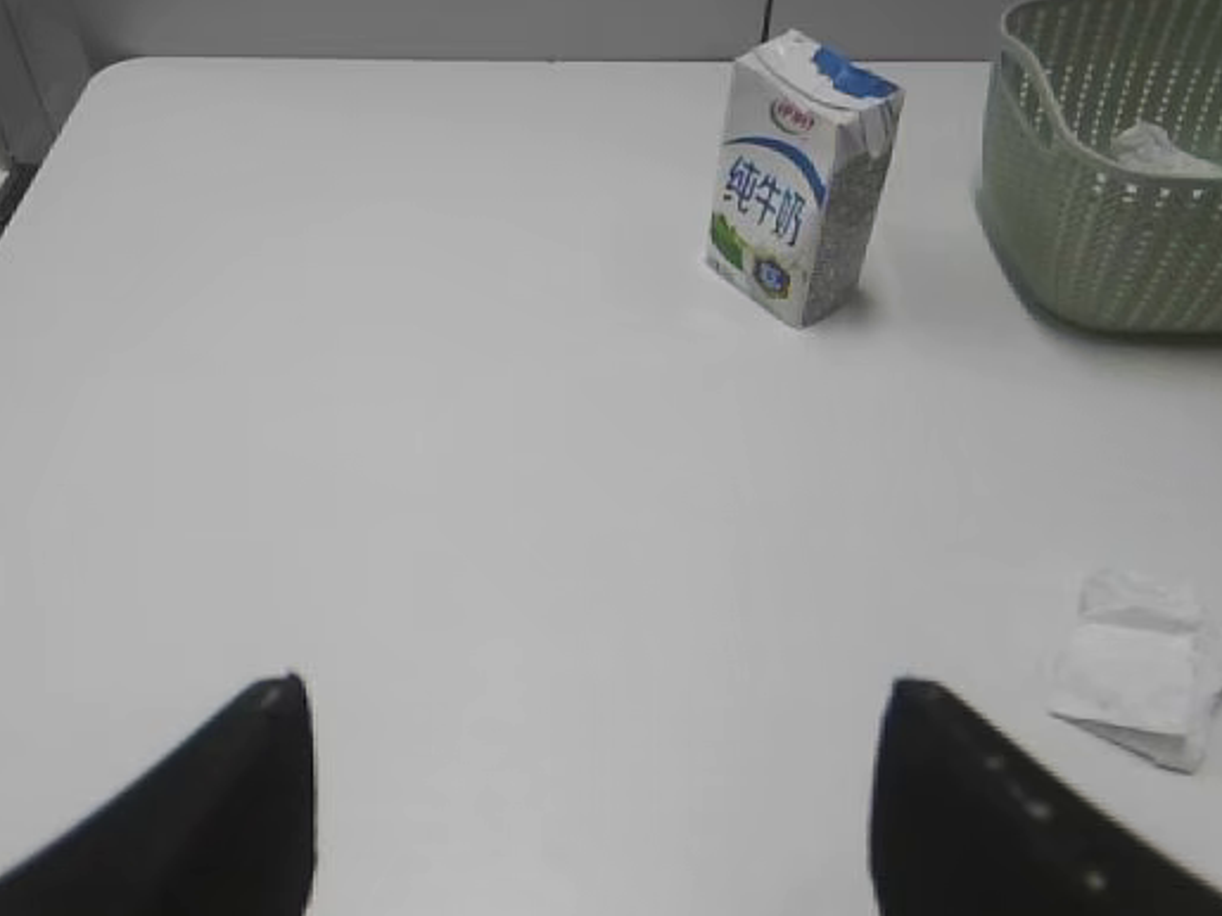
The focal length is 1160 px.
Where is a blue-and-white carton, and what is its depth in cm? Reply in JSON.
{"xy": [810, 129], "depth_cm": 46.2}
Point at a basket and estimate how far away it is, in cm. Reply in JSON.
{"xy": [1116, 247], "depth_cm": 46.9}
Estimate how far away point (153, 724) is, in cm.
38.8
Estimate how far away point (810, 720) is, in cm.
39.0
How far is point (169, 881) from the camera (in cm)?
8.3
